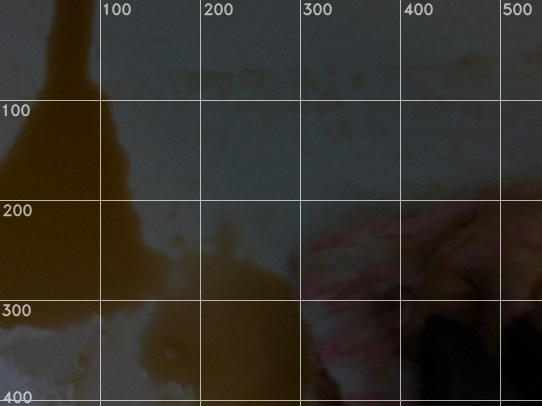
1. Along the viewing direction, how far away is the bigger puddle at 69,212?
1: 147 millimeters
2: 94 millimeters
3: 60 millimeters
1
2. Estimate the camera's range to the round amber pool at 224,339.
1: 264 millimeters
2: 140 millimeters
2
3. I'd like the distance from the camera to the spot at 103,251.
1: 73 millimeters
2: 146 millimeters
2
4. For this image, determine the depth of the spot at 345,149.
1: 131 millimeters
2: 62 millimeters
1
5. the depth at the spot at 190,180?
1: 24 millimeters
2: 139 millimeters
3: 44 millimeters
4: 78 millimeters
2
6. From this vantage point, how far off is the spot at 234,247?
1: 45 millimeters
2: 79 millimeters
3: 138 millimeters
3
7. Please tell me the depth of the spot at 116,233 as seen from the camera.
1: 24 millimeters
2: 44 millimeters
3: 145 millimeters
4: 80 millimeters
3
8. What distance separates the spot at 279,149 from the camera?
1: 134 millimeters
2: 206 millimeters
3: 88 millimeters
1
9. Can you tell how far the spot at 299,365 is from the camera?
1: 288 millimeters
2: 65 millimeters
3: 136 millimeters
3
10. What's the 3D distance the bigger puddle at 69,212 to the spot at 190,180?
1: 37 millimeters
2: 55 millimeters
1
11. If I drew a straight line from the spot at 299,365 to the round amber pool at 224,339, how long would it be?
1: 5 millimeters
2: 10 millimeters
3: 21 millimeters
3
